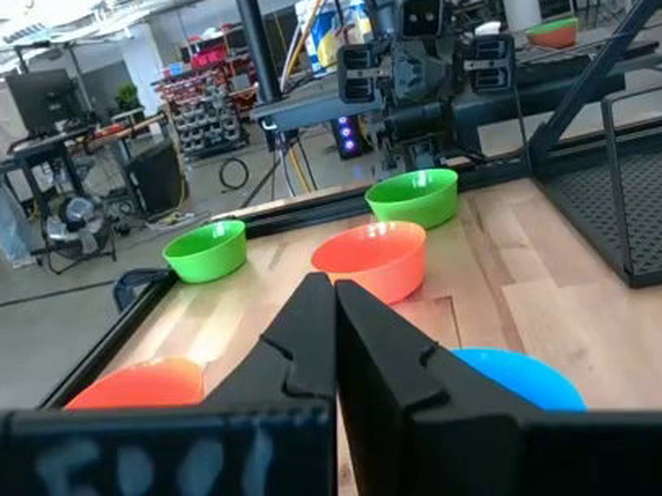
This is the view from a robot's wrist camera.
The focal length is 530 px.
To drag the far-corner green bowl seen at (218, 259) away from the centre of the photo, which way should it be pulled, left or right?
left
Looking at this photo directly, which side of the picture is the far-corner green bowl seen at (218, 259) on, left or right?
left
